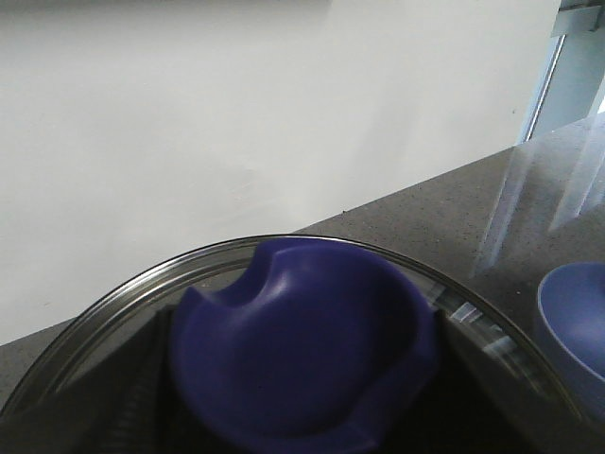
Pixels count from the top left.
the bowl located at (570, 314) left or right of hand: Right
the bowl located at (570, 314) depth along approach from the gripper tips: 25.6 centimeters
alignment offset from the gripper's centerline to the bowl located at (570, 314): Right by 24.0 centimeters; down by 16.1 centimeters
